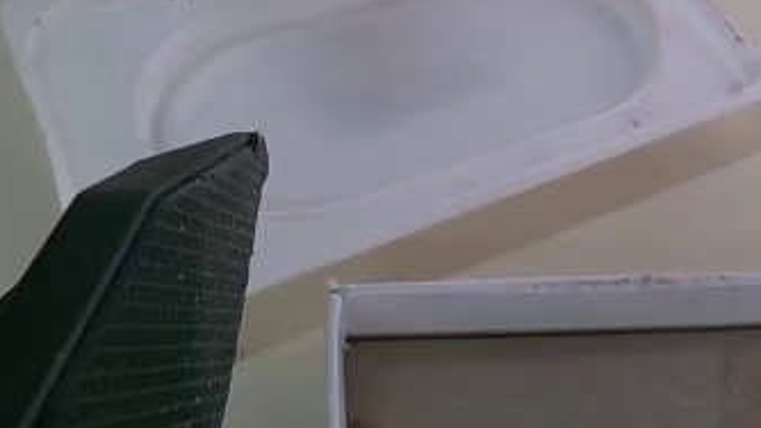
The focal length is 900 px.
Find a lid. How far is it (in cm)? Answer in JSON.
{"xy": [427, 67], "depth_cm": 22.2}
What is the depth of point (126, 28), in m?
0.209
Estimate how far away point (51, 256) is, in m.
0.068
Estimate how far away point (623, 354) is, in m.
0.183
